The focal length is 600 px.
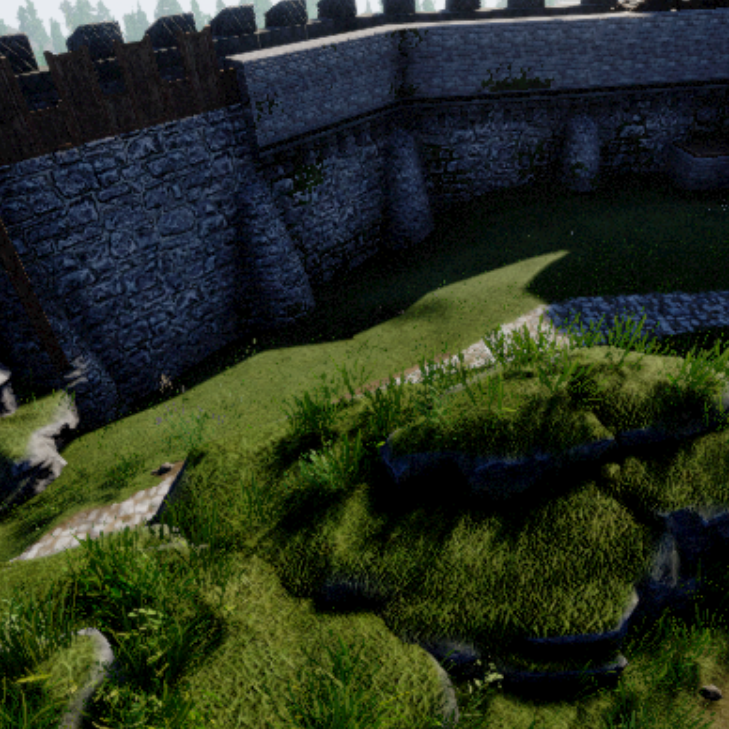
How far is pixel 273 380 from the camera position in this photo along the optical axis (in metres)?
20.0

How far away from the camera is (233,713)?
5043mm

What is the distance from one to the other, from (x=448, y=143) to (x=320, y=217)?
23.9 ft

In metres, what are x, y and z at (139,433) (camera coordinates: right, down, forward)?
(-6.23, 2.01, 17.44)

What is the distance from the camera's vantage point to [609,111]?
90.3 feet

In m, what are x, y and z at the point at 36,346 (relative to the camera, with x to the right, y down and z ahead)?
(-8.93, -0.39, 17.57)

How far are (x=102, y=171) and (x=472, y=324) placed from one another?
11784 millimetres

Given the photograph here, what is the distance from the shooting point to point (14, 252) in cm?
1605

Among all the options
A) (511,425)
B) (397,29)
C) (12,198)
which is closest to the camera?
(511,425)

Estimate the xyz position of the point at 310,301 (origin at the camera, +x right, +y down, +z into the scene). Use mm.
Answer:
(-2005, -2377, 24268)

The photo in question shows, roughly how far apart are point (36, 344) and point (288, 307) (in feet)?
28.6

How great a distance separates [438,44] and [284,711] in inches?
1031

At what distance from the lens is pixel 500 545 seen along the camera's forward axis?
235 inches

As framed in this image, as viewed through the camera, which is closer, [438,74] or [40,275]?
[40,275]

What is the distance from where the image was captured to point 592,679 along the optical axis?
521 cm

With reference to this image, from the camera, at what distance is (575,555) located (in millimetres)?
5846

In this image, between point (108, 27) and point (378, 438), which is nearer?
point (378, 438)

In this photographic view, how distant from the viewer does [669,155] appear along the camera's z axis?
94.4ft

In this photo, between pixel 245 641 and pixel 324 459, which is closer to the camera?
pixel 245 641

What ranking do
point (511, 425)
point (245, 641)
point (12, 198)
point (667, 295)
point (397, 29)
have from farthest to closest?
point (397, 29) > point (667, 295) > point (12, 198) > point (511, 425) > point (245, 641)

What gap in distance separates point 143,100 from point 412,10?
1550cm

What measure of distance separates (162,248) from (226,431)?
282 inches

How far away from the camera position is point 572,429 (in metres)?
6.48
